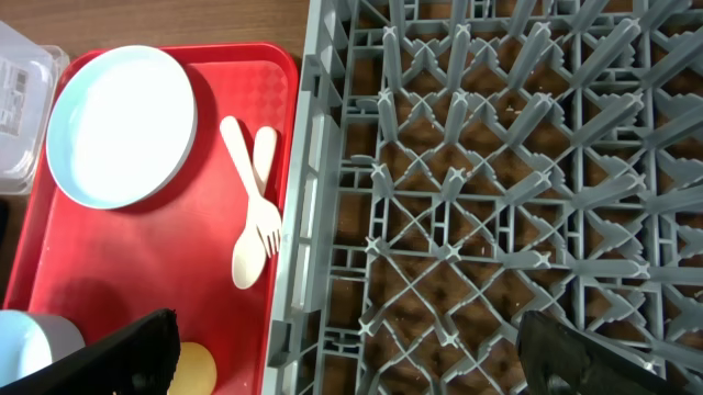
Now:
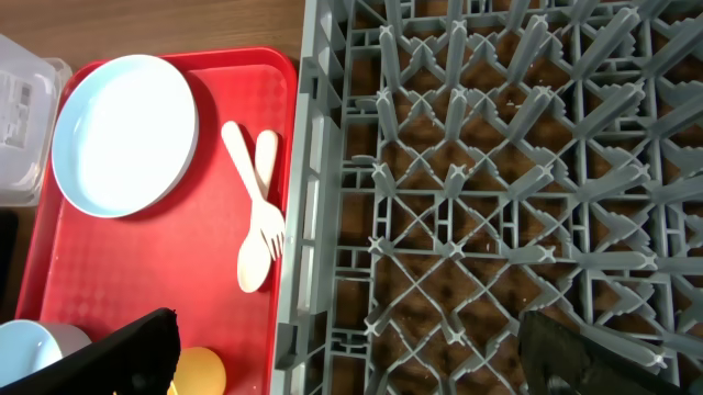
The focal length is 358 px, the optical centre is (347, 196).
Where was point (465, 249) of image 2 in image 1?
[461, 252]
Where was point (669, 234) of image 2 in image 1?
[661, 243]
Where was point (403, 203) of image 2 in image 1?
[400, 204]
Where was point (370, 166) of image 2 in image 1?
[369, 166]
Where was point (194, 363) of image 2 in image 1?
[185, 359]
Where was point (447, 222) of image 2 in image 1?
[443, 224]
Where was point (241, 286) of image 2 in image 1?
[235, 283]
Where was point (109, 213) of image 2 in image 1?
[103, 204]
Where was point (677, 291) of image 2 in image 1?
[667, 300]
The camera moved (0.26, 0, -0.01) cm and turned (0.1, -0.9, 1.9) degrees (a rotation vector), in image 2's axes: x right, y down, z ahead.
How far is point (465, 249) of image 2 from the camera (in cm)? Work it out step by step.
In image 1: (461, 252)
Lens distortion: small
Without the rotation = (461, 252) rotated by (-0.1, 0.9, -1.9) degrees = (469, 249)
Shift in x = 469 - 465 = 4 px, too small to triangulate
Depth ≈ 30.0 cm
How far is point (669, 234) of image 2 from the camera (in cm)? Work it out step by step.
In image 1: (661, 243)
Lens distortion: small
Without the rotation = (661, 243) rotated by (-0.1, 0.9, -1.9) degrees = (673, 234)
Shift in x = 673 - 669 = 4 px, too small to triangulate
Depth ≈ 26.8 cm
